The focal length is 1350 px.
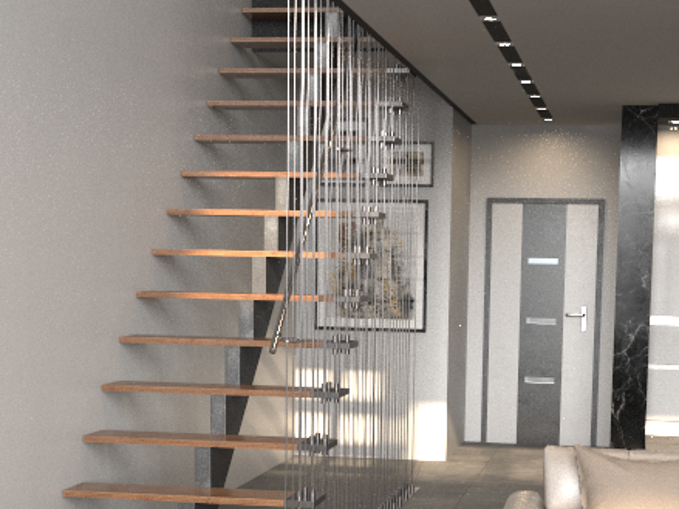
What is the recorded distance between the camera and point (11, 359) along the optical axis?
5738 mm

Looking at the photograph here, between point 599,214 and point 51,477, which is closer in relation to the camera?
point 51,477

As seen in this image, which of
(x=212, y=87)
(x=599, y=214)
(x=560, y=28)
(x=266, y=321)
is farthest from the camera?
(x=599, y=214)

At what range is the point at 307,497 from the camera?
19.9 feet

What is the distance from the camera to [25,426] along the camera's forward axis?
5.85 metres

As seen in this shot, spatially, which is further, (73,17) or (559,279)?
(559,279)

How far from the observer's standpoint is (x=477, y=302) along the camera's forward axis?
37.4 feet

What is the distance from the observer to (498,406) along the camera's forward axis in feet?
37.1

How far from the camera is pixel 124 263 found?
6995 mm

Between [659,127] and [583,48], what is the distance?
293 centimetres

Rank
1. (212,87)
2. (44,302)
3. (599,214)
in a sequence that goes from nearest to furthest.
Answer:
(44,302) < (212,87) < (599,214)

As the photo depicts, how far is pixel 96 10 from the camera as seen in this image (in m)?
6.69

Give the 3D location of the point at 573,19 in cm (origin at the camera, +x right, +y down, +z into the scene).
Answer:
(110, -109, 647)

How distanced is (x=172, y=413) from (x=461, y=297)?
12.7ft

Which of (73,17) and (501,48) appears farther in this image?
(501,48)

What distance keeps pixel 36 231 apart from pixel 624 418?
5211 millimetres

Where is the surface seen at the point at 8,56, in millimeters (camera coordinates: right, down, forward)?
(-1337, -786, 5772)

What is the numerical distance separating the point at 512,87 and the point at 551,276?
8.73ft

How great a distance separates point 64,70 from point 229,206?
8.43 feet

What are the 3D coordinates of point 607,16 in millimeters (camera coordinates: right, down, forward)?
(1234, -1085, 6357)

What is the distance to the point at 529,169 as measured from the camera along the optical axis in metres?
11.3

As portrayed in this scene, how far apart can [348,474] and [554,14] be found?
4243 millimetres

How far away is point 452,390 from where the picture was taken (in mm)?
10543
